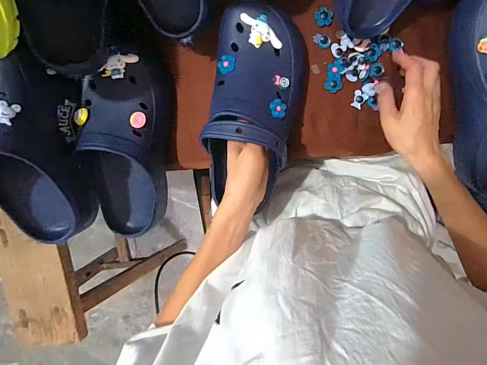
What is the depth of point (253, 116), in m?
0.36
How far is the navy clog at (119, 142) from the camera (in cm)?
44.5
